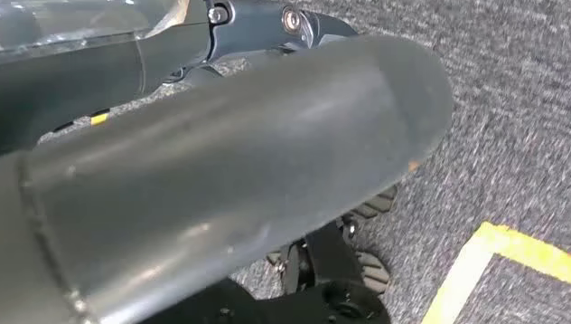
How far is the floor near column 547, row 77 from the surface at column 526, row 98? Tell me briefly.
4.1 cm or so.
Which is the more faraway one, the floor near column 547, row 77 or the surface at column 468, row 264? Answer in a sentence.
The surface at column 468, row 264 is the farther one.
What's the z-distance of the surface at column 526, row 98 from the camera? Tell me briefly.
About 64.3 cm.
